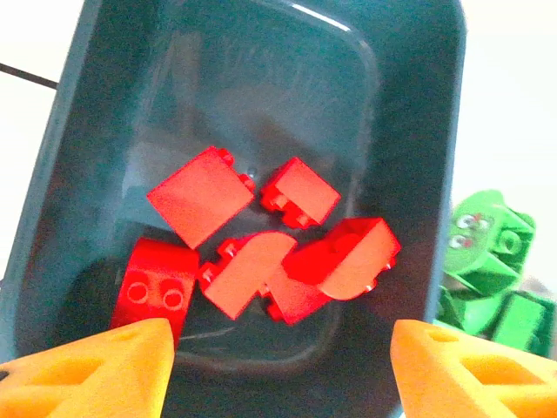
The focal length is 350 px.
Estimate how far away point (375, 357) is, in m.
0.168
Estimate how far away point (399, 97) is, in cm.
20.5
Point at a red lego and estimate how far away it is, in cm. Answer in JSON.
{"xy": [205, 193], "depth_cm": 15.8}
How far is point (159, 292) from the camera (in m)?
0.158
